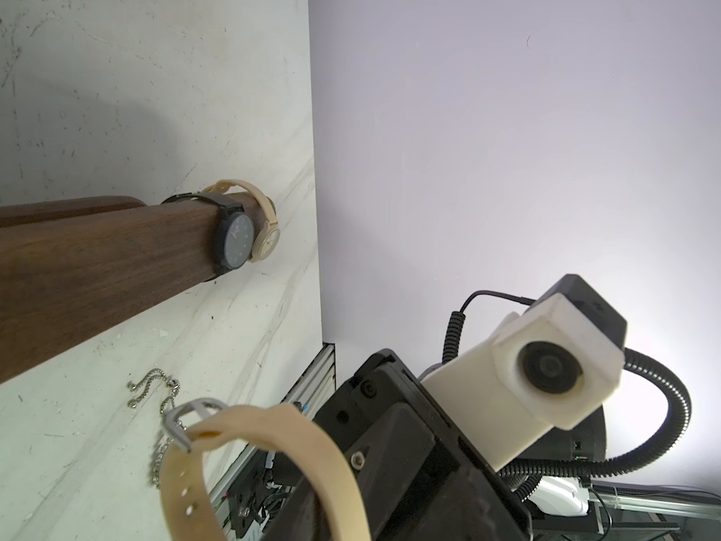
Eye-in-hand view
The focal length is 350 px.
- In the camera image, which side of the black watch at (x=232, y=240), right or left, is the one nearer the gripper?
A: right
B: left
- A: right
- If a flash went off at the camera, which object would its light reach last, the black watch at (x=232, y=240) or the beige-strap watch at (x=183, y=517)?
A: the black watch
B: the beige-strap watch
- A: the black watch
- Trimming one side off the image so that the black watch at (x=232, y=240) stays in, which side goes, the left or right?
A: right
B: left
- A: right
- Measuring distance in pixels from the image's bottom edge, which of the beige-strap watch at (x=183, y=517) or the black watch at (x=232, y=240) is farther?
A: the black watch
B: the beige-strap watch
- A: the black watch
